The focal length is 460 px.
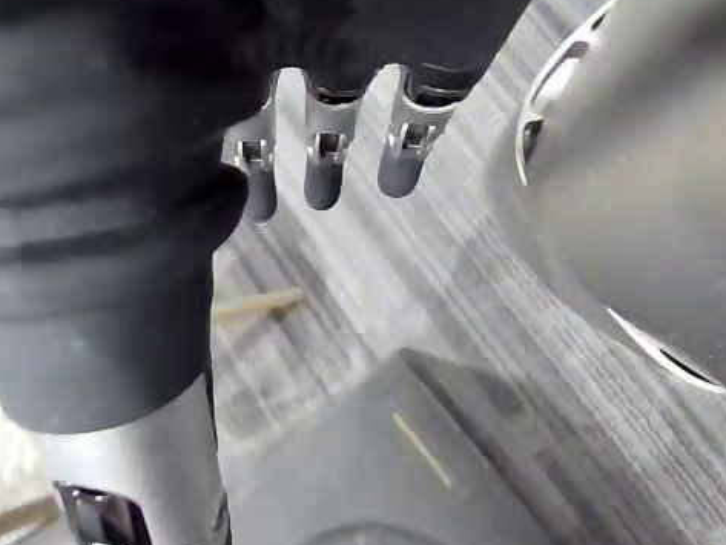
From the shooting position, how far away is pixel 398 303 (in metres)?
0.672

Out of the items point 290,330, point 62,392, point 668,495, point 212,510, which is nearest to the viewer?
point 62,392

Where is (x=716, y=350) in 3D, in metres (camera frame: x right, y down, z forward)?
(0.130, 0.029, 0.193)

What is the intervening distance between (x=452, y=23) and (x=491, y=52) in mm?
29

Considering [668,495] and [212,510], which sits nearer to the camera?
[212,510]

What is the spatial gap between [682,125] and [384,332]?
1.773 feet

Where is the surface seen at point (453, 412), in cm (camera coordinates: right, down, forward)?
(12.0, 18.9, 66.6)

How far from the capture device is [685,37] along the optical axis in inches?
6.46

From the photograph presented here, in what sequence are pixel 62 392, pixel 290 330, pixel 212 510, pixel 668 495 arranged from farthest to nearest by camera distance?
pixel 290 330 > pixel 668 495 > pixel 212 510 > pixel 62 392

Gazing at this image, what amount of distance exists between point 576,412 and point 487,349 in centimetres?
12.1

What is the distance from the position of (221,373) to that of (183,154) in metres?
0.818

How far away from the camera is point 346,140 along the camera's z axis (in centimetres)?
16.7

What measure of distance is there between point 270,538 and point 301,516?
0.035 metres

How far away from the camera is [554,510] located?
640mm

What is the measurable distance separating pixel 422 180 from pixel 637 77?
0.455m

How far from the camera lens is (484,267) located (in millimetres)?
623

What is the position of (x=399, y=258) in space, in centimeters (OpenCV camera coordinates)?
(4.9, -2.0, 66.2)

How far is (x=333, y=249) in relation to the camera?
69.5cm

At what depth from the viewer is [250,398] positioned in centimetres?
79.4

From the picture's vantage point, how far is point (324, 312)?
71.6cm

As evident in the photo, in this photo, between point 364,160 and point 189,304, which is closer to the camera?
point 189,304

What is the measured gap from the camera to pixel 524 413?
2.079 feet

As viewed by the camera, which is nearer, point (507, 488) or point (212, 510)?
point (212, 510)
